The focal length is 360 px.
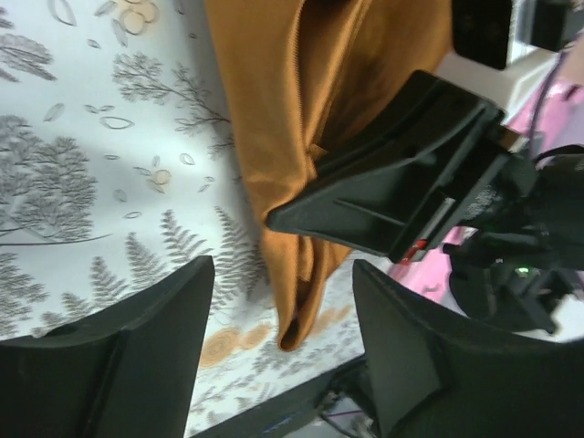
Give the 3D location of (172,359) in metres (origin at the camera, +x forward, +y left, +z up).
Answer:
(0.099, 0.031, -0.038)

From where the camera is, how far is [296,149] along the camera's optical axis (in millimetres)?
149

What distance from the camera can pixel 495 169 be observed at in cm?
18.5

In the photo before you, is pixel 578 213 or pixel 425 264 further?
pixel 425 264

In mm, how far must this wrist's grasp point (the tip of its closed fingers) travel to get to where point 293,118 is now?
59

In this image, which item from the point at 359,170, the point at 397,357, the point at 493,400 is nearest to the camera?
the point at 493,400

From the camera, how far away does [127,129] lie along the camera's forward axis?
0.139 meters

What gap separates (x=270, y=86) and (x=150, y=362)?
0.101m

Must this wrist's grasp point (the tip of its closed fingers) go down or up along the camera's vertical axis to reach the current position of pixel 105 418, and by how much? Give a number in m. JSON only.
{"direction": "down", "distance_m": 0.019}

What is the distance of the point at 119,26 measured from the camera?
11.9 cm

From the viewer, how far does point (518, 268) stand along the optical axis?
0.852 feet

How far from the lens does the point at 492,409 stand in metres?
0.055

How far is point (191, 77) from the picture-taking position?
0.476ft

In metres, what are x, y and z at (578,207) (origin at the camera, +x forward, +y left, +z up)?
(0.204, -0.169, 0.009)

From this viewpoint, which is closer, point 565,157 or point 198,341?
point 198,341

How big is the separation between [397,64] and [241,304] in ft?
0.638

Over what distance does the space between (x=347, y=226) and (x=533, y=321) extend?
17.0 cm

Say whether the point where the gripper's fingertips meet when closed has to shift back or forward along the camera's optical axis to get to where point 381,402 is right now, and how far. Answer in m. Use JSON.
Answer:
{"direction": "back", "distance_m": 0.044}

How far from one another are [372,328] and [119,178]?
11.5 cm

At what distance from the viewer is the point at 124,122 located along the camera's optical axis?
13.7cm

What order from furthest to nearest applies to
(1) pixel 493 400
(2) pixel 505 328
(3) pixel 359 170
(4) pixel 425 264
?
(4) pixel 425 264 > (2) pixel 505 328 > (3) pixel 359 170 > (1) pixel 493 400

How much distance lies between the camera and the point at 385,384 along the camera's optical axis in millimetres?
102

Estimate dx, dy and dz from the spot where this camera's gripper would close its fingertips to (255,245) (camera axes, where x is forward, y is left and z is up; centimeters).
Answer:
(8.4, 1.8, 0.3)

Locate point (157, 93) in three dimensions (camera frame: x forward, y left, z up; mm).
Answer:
(140, 50, 51)

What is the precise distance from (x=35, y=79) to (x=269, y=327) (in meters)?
0.248

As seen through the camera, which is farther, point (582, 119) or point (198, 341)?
point (582, 119)

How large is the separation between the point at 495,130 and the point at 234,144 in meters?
0.131
